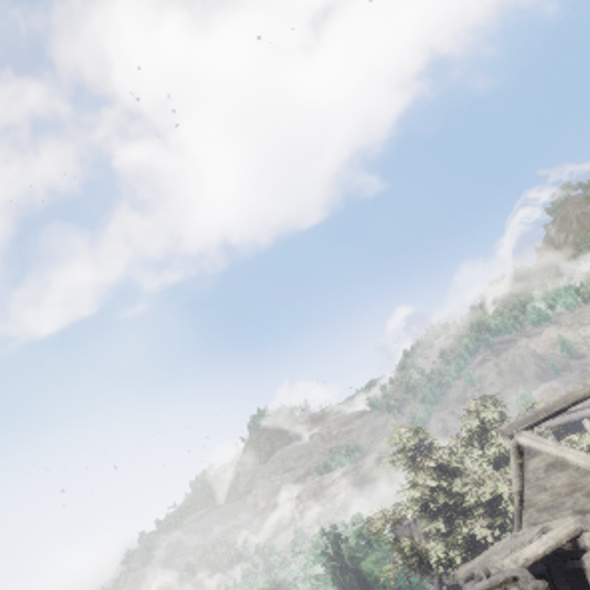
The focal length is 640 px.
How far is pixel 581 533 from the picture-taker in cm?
1947

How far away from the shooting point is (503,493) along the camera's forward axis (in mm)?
31696

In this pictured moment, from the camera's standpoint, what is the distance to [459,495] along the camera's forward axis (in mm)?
31064

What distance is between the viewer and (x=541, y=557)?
19.0 m

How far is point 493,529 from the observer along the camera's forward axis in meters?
29.6

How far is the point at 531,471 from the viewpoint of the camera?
20.7 metres

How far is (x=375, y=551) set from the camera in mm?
50858

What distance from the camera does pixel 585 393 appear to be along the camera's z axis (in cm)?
2091

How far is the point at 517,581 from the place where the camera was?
902cm
